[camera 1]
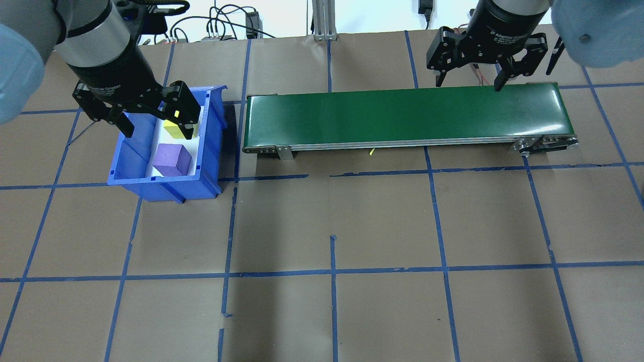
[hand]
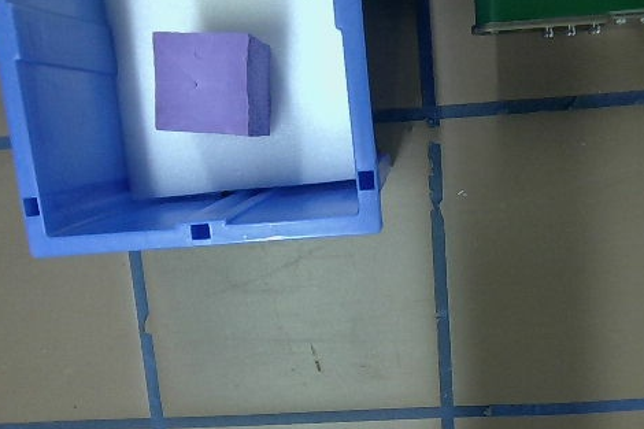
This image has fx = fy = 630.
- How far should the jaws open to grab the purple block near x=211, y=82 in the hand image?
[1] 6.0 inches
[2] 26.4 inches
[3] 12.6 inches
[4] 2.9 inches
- [4] 2.9 inches
